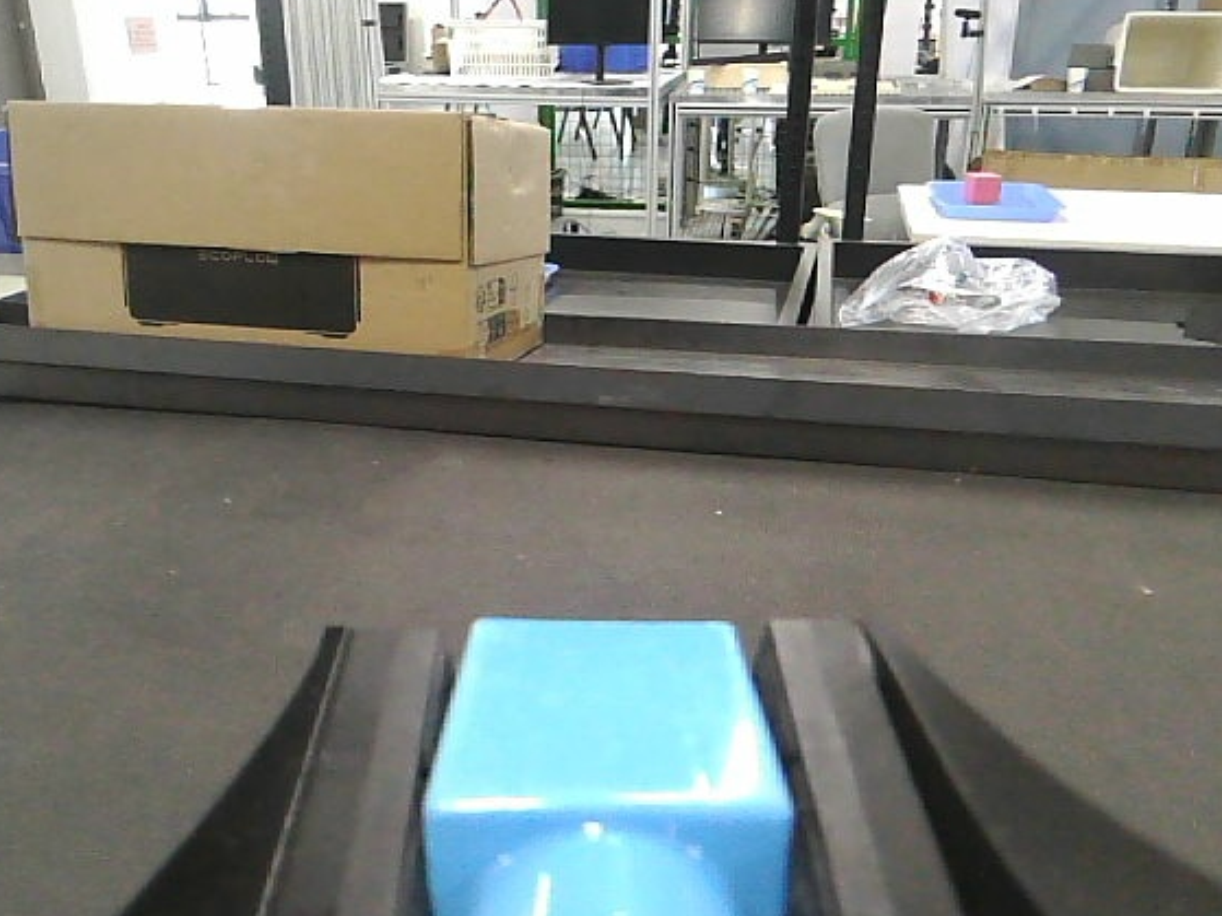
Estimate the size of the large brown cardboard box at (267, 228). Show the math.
True size ≈ 50.5 cm
Endpoints: (19, 221), (548, 236)
Apparent size = sqrt((548 - 19)^2 + (236 - 221)^2) = 529 px
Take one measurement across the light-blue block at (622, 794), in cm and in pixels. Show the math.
True size ≈ 2.9 cm
Endpoints: (427, 794), (788, 794)
Apparent size = 788 - 427 = 361 px
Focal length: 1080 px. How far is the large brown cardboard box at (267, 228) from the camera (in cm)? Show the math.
Depth = focal length * true size / apparent size = 1080 * 50.5 / 529 = 103.1 cm
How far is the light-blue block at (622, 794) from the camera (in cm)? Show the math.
Depth = focal length * true size / apparent size = 1080 * 2.9 / 361 = 8.7 cm
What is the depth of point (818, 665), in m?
0.10
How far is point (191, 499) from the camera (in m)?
0.88
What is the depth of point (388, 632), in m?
0.11
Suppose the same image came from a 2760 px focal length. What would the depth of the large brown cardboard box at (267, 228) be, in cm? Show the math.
Depth = focal length * true size / apparent size = 2760 * 50.5 / 529 = 263.5 cm
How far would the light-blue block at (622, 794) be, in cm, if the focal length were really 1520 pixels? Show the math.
Depth = focal length * true size / apparent size = 1520 * 2.9 / 361 = 12.2 cm
